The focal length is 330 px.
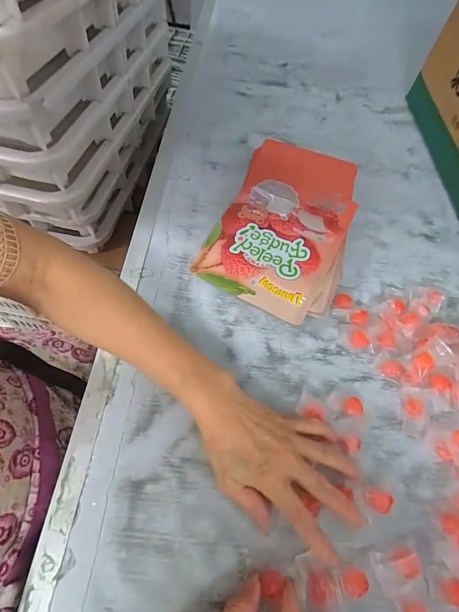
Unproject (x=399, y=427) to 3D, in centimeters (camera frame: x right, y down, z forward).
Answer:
(18.9, 13.5, 36.9)

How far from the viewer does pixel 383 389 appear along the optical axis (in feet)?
1.27

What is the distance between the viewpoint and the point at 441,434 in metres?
0.35

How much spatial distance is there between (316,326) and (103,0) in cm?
51.0

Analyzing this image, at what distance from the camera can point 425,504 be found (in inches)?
13.13

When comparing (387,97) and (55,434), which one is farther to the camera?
(387,97)

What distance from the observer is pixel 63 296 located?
0.953 ft

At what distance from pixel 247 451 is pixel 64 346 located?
29.9 cm

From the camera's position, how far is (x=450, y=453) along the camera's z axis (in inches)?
13.54

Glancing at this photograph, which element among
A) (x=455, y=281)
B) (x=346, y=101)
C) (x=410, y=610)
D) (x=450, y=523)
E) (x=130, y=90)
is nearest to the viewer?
(x=410, y=610)

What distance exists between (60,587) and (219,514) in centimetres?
14.4

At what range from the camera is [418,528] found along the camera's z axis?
12.84 inches

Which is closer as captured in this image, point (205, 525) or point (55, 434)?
point (205, 525)

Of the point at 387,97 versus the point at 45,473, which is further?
the point at 387,97

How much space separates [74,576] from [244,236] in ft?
1.27

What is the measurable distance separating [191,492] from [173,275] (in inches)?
10.00

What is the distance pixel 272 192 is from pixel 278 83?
350 millimetres

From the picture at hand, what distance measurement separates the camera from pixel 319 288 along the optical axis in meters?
0.41

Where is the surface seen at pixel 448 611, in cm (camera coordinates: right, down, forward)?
(19.3, 27.0, 29.2)

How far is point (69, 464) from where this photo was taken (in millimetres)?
324

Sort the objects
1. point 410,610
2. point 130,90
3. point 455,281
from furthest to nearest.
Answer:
1. point 130,90
2. point 455,281
3. point 410,610

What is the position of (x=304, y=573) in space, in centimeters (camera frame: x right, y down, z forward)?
(6.6, 23.6, 29.1)

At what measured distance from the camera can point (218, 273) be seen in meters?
0.42
